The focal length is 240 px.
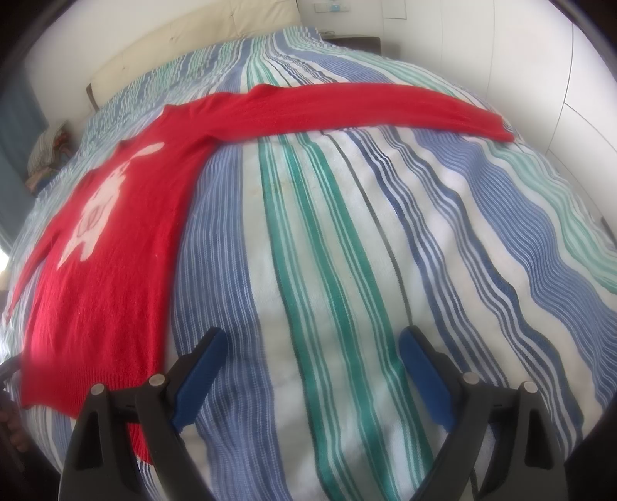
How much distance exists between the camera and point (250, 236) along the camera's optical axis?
14.3 centimetres

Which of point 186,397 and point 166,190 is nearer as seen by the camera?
point 186,397

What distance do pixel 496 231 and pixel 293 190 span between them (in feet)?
0.45

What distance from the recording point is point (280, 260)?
131mm

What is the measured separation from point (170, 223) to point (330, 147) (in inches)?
5.43

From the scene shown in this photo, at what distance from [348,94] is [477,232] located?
0.689 ft

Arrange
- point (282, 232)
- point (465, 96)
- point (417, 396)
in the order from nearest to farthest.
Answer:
point (417, 396)
point (282, 232)
point (465, 96)

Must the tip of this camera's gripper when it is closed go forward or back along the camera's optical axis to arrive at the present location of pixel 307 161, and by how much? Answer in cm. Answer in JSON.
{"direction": "forward", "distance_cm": 4.2}

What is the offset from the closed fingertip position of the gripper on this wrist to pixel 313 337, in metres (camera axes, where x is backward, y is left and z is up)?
(0.021, 0.001, 0.003)

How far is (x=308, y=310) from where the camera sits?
115mm

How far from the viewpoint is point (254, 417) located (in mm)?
92

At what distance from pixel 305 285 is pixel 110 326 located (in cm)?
13.7

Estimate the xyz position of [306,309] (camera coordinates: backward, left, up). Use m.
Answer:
(-0.115, 0.003, -0.021)

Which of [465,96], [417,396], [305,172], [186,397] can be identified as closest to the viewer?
[186,397]

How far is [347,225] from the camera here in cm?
13.6

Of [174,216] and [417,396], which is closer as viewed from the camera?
[417,396]

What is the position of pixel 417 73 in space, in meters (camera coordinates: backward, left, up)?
(-0.239, -0.153, 0.281)

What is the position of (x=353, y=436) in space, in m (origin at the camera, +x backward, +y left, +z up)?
(-0.082, -0.017, -0.073)

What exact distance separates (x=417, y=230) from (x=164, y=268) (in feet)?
0.52

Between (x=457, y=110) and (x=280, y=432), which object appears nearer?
(x=280, y=432)

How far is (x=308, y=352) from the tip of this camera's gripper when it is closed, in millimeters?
25

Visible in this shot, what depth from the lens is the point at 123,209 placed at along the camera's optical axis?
0.18m

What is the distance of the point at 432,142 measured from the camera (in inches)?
6.54

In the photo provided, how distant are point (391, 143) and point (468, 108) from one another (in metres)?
0.13

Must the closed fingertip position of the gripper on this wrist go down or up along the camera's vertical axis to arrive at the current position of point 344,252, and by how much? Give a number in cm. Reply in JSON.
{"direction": "up", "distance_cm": 4.4}

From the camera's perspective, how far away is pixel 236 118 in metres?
0.23

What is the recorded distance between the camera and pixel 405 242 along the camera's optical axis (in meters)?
0.13
